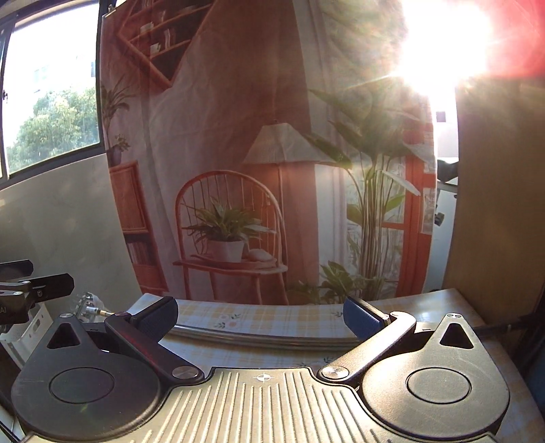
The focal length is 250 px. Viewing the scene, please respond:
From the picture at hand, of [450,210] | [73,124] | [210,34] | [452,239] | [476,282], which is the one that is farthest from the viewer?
[73,124]

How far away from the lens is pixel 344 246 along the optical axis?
0.83 m

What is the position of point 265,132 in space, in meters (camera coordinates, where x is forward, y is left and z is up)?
(0.752, -0.014, 0.329)

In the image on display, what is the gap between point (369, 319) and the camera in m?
0.10

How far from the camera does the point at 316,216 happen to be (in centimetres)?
81.9

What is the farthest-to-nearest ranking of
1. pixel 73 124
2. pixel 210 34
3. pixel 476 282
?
1. pixel 73 124
2. pixel 210 34
3. pixel 476 282

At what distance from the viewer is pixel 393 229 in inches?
29.51

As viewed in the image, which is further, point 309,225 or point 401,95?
point 309,225

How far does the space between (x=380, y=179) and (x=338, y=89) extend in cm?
30.5

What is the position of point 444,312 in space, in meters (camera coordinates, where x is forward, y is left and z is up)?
(0.492, -0.453, -0.185)

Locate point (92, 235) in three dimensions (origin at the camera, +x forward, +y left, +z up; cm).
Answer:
(120.7, 94.8, 1.5)

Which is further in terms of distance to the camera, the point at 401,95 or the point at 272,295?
the point at 272,295

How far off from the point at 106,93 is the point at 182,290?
973mm

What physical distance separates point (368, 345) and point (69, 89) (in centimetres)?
189.4

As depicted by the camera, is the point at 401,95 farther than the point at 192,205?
No

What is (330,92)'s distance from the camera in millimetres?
652

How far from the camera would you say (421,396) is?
4.2cm

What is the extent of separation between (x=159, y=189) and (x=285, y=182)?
1.630 ft

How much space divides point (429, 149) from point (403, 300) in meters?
0.46

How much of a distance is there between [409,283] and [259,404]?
3.023ft

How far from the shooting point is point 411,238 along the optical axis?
738 mm

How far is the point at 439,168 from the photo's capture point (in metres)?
0.79

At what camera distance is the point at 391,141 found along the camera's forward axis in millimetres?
656
